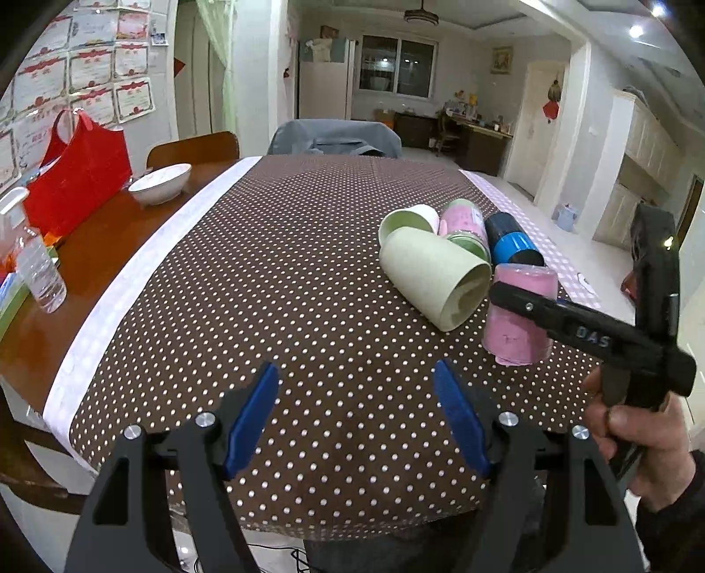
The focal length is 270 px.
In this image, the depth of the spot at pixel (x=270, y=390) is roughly 100 millimetres.
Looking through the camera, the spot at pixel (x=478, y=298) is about 268 millimetres away.
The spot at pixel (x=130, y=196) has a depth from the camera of 552 millimetres.
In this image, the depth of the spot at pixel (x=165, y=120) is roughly 1014 millimetres.
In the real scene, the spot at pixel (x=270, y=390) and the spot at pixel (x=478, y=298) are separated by 238 millimetres, point to point.
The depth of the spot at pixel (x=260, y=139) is 2087 millimetres.
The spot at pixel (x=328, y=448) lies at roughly 176 millimetres from the camera.
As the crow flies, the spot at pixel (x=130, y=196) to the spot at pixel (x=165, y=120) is 945 millimetres.
